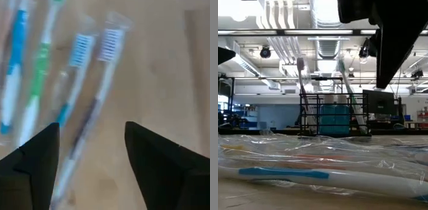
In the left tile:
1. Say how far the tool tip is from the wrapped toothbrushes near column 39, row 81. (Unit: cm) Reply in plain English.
The distance separating the wrapped toothbrushes near column 39, row 81 from the fingertips is 10.1 centimeters.
